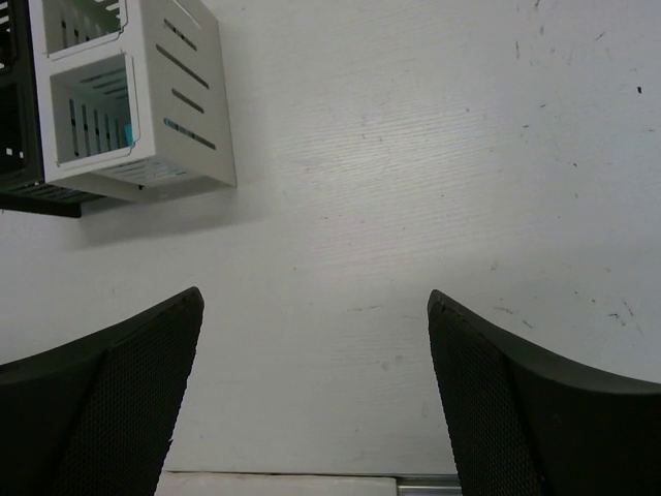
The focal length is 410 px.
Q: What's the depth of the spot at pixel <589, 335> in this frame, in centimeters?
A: About 33.4 cm.
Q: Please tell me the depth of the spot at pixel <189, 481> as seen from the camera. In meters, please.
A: Roughly 0.426 m from the viewpoint.
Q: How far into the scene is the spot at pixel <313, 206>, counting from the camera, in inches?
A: 15.8 in from the camera.
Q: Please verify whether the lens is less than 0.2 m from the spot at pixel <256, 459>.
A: No
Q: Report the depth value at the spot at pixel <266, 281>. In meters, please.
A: The camera is 0.413 m from the spot at pixel <266, 281>.
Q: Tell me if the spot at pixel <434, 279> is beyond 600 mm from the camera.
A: No
